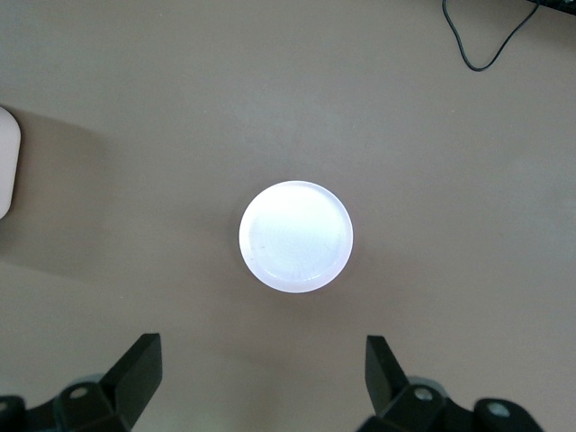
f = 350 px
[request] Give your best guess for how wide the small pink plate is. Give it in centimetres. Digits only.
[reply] 18.7
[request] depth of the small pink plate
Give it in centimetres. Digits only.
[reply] 57.6
